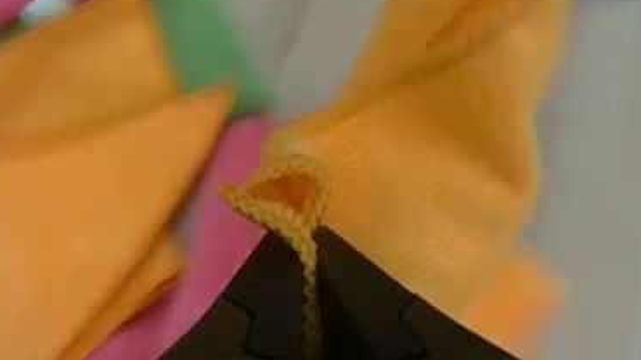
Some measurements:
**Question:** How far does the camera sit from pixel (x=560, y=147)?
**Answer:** I'd say 350 millimetres.

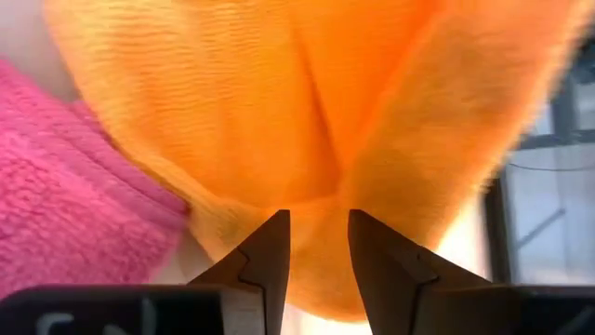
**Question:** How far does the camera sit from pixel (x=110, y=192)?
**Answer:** I'd say 87 millimetres.

